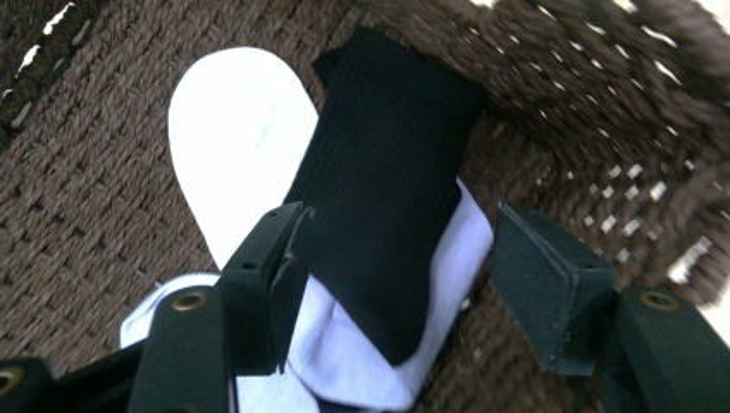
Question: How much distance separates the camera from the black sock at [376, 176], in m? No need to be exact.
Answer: 0.18 m.

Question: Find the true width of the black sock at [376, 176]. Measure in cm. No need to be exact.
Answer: 8 cm.

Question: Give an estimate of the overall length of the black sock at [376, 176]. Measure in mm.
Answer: 124 mm.

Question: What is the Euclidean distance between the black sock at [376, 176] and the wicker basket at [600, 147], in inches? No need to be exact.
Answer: 4 in.

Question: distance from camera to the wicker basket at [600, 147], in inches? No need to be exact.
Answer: 6 in.

